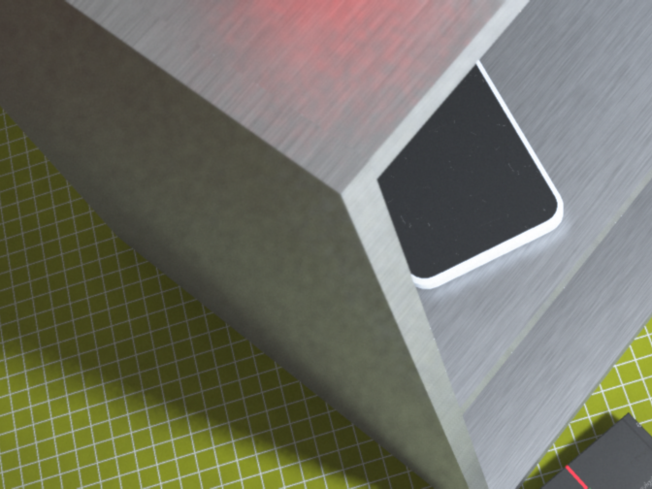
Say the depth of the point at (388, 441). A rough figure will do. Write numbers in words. sixty-nine centimetres
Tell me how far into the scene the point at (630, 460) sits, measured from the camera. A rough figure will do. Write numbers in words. sixty-eight centimetres
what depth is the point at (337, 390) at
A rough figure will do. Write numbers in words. sixty-five centimetres
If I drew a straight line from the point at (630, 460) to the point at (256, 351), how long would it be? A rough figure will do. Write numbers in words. twenty-four centimetres
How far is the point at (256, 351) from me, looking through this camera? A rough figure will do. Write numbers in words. seventy-eight centimetres
